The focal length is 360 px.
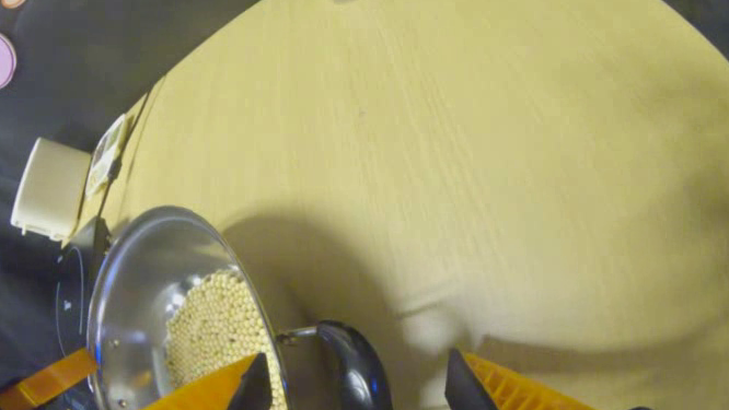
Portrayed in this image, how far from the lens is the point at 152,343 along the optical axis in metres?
0.278

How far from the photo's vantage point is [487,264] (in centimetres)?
17.5

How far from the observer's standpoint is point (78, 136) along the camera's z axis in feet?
1.987

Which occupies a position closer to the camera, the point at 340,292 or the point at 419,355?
the point at 419,355

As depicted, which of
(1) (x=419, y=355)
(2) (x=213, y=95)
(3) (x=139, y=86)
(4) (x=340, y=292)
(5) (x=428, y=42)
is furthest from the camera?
(3) (x=139, y=86)

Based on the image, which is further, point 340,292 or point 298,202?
point 298,202

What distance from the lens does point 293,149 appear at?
0.278 meters

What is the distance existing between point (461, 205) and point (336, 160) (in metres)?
0.101

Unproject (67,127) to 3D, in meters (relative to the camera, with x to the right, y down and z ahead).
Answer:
(-0.672, -0.215, 0.567)

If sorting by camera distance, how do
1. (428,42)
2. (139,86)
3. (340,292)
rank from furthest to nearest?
1. (139,86)
2. (428,42)
3. (340,292)

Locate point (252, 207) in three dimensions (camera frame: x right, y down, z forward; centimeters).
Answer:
(-9.4, 0.2, 28.3)

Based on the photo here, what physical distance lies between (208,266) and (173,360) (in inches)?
4.95

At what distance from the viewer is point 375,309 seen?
0.198 m

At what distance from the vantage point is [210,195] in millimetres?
323

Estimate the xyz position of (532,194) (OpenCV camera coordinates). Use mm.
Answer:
(90, -7, 173)

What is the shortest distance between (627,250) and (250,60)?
420 millimetres

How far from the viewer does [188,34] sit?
0.462m

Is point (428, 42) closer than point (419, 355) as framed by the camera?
No

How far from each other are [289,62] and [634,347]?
0.380 m

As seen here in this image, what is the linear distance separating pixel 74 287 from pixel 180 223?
1.192 ft

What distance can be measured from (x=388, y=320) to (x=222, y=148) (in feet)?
0.854

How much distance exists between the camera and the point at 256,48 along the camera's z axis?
0.377 metres

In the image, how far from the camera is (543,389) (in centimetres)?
9.6
